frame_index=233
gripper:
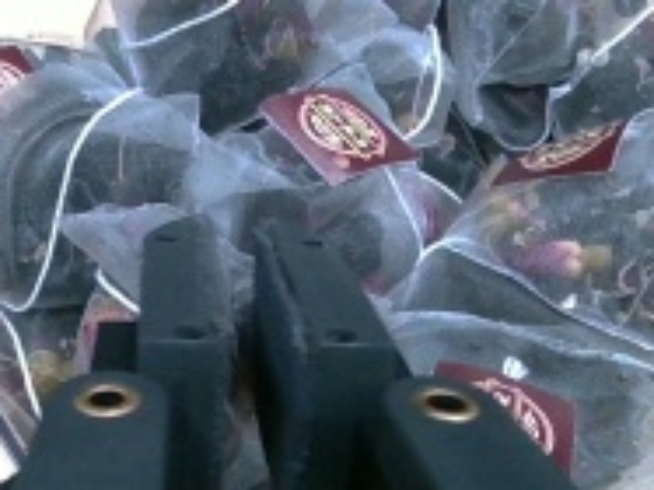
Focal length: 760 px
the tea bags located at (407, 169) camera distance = 13.1 cm.
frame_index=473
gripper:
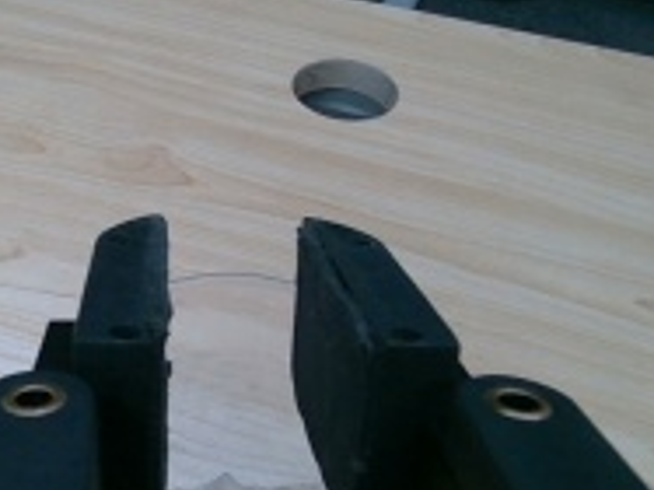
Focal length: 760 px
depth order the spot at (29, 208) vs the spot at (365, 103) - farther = The spot at (365, 103).
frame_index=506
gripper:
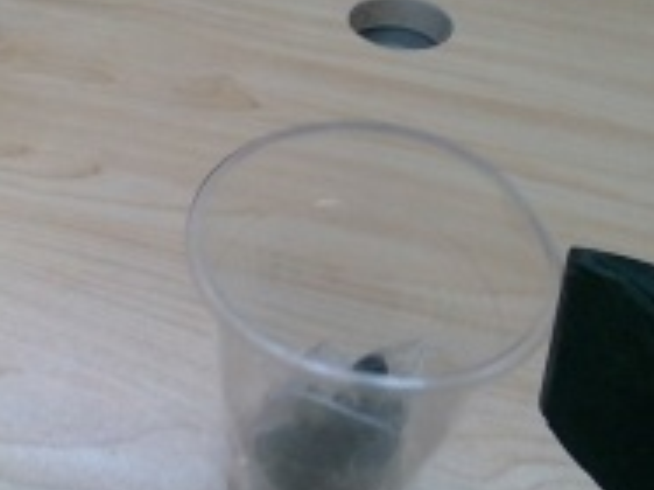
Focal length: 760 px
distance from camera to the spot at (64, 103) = 31.8 cm.
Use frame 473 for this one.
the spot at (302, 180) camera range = 32.5 cm.
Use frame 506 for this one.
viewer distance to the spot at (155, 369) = 23.2 cm.
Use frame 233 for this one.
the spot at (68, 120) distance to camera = 12.2 cm.
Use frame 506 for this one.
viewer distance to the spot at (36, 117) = 30.8 cm.
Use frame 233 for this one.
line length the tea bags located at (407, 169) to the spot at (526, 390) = 3.9 cm.
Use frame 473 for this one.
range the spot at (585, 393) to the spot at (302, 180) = 13.3 cm.
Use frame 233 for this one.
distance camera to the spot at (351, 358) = 7.7 cm.
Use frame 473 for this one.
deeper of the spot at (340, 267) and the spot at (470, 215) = The spot at (470, 215).
